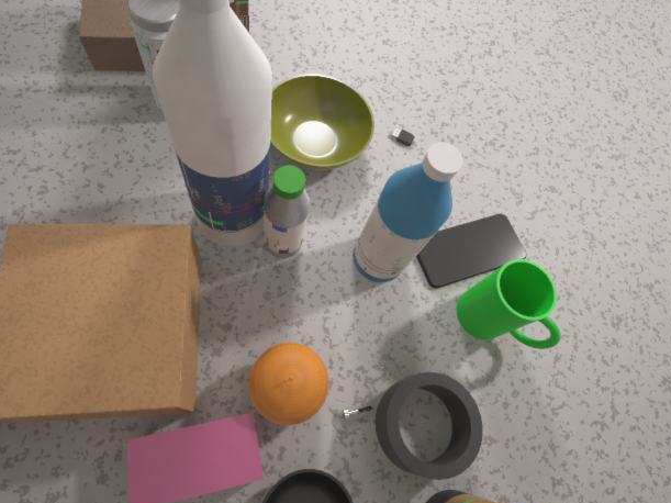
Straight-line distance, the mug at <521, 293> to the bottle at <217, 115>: 388 millimeters.
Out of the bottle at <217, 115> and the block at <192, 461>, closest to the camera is the bottle.
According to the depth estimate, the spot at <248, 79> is 309 millimeters from the camera.
